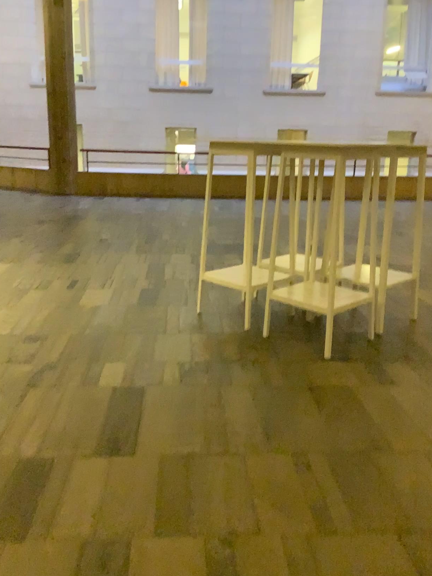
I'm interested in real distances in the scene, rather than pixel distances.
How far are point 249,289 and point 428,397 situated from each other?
145 cm

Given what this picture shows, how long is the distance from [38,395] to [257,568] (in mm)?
1380

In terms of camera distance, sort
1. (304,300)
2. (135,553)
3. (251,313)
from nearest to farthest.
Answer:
1. (135,553)
2. (304,300)
3. (251,313)

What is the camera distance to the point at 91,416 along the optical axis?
240 cm

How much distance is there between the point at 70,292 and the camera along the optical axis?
13.5 feet

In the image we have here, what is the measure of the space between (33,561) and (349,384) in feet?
5.46

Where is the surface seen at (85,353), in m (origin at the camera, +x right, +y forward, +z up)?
(-0.71, 3.06, -0.36)

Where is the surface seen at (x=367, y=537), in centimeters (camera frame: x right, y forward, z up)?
(46, 173, -76)

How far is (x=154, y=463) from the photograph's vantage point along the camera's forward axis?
6.79 feet

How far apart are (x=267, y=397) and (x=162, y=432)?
56 centimetres

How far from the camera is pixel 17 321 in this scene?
11.6 feet

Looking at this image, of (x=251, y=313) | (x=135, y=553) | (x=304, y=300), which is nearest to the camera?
(x=135, y=553)

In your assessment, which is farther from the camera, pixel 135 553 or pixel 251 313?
pixel 251 313

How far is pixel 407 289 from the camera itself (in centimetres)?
431

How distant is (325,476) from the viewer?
2.01 meters

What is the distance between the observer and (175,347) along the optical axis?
3.17 meters

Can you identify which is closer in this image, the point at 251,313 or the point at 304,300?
the point at 304,300

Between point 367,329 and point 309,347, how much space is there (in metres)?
0.47

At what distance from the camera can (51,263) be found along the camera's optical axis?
493 centimetres

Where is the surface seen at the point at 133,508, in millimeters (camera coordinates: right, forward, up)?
(-267, 1829, -711)

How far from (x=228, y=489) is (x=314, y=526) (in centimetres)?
32

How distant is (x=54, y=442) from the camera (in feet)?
7.21
